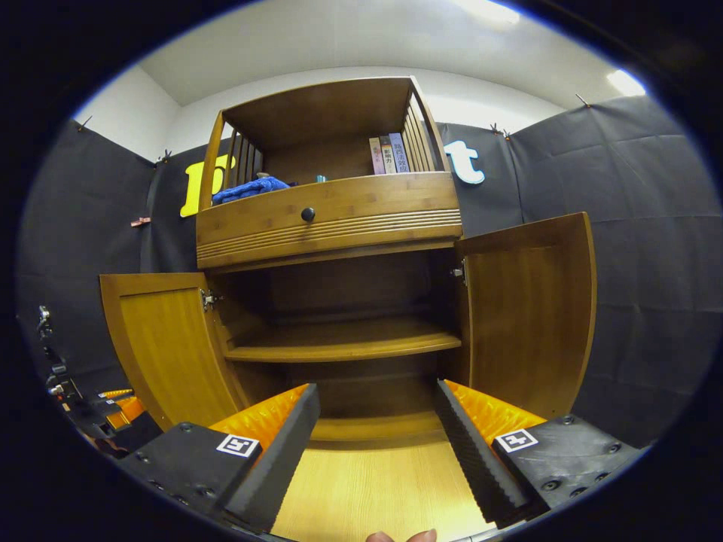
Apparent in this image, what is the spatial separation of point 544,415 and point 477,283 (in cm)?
27.2

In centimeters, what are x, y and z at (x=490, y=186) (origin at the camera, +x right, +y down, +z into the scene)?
(62.0, -47.3, 98.4)

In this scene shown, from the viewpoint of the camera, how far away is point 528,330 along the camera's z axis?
9.89 inches

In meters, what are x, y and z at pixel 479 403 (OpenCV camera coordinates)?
(0.061, 0.079, 0.098)

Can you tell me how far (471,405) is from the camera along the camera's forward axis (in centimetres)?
9.9

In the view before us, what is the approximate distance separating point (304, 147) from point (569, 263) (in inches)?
36.67

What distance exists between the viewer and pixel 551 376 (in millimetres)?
194

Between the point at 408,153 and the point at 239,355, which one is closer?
the point at 239,355

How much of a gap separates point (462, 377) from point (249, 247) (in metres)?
0.549

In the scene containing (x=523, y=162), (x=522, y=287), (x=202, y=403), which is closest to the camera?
(x=522, y=287)

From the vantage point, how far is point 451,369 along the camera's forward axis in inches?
21.36

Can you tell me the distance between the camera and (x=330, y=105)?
1.874 feet

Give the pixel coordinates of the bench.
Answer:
[378,489]

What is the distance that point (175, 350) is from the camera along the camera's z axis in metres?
0.307

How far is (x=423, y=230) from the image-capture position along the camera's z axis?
16.97 inches

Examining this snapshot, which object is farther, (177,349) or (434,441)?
(434,441)

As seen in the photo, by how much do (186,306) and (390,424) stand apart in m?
0.608

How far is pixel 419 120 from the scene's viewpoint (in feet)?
1.774
